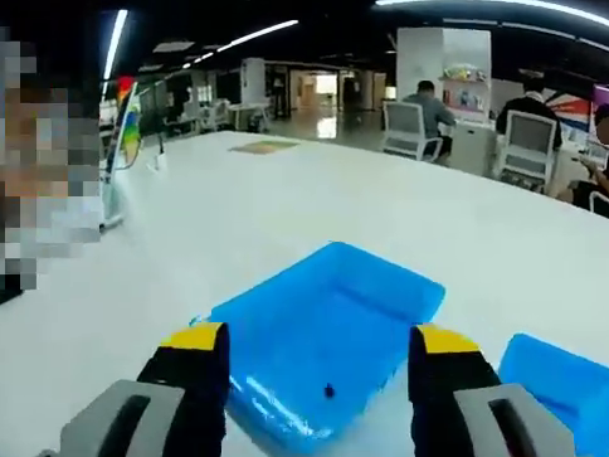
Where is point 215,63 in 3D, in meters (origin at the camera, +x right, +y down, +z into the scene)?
(-1.796, -3.176, 4.296)

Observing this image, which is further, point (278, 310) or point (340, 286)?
point (340, 286)

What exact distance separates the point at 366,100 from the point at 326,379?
16.105ft

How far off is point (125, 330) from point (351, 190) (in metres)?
0.488

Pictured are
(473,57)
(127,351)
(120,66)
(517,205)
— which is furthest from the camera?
(120,66)

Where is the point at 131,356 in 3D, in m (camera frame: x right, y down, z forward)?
(-0.163, 0.125, 0.191)

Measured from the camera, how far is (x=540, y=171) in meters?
1.465

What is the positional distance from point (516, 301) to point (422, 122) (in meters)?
2.295

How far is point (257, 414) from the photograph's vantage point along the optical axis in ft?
0.514

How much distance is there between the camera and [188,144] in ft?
3.834

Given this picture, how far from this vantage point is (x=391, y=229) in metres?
0.405

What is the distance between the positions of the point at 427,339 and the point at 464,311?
196mm

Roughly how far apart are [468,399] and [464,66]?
3.809m

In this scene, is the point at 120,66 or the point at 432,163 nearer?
the point at 432,163

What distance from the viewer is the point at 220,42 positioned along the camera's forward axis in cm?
405.0

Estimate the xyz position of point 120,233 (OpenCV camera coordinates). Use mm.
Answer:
(-330, 17, 396)

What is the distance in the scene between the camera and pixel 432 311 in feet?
0.619

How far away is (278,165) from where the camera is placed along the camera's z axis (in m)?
0.748

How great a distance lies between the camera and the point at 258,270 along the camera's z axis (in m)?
0.324

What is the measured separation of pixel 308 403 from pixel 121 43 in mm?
5551

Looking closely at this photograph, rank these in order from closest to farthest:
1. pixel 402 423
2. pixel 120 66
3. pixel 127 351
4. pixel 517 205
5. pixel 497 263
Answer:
pixel 402 423 → pixel 127 351 → pixel 497 263 → pixel 517 205 → pixel 120 66

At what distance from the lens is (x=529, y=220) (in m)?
0.396

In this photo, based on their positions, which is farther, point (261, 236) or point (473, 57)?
point (473, 57)
